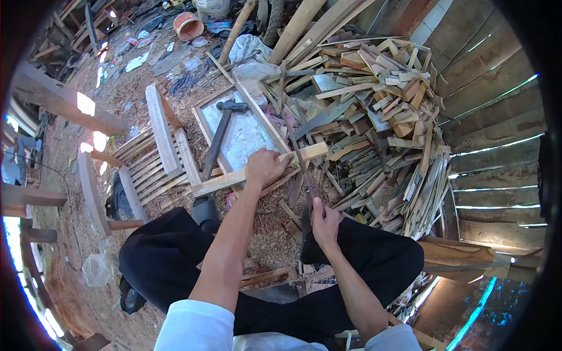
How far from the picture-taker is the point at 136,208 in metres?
0.610

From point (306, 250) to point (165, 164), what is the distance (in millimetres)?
592

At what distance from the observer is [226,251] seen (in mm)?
242

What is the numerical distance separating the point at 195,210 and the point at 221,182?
0.963 ft

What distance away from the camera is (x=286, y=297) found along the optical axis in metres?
0.475

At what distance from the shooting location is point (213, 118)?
0.561 meters

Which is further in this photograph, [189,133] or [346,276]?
[189,133]

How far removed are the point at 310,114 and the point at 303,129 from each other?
4.19 inches

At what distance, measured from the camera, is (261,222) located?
726 mm

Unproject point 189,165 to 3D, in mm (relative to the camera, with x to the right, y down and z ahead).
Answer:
(-354, -41, 677)

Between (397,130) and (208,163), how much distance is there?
0.657m

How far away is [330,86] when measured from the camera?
676mm

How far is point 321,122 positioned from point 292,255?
56.9 cm

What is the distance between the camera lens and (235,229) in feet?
0.934

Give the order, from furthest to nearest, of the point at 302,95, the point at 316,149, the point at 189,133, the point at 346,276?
the point at 302,95 > the point at 189,133 > the point at 316,149 > the point at 346,276

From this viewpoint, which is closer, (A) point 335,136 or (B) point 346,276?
(B) point 346,276

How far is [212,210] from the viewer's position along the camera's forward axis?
2.204 ft

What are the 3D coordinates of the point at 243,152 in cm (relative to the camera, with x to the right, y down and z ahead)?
(-10.1, -7.0, 53.8)

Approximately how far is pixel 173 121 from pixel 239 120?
0.330 meters

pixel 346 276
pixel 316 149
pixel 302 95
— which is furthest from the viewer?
pixel 302 95

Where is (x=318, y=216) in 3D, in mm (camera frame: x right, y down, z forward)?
(91, 89, 381)

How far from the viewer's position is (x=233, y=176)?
48.2 cm
